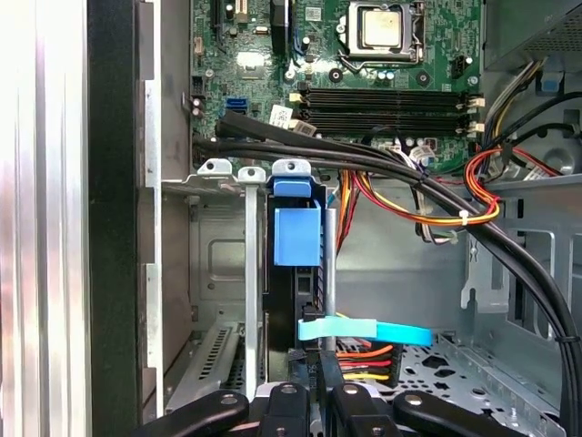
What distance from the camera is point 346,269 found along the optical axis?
0.32 metres

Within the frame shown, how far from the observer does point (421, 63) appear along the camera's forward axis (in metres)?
0.30

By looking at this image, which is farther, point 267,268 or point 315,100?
point 315,100

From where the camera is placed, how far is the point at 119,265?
14.3 centimetres

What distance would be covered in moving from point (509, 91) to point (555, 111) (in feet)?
0.20

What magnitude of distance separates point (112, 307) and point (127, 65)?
0.317ft

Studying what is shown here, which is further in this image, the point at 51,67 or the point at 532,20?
the point at 51,67

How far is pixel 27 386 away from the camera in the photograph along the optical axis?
1.030 feet

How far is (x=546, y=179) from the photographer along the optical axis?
22.6cm

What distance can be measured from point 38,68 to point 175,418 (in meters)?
0.34

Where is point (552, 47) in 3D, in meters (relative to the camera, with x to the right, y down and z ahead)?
(0.200, -0.134, 0.272)

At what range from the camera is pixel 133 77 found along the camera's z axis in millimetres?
142

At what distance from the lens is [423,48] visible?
30.2cm

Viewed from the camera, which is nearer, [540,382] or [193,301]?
[540,382]

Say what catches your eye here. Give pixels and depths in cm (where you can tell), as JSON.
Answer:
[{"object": "disk", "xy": [296, 272], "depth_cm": 16.8}, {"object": "flat blue data cable", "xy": [367, 331]}]

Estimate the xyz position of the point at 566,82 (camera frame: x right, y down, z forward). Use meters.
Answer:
(0.246, -0.126, 0.319)

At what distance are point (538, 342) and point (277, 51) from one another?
0.28 meters

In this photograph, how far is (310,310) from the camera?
0.16 meters
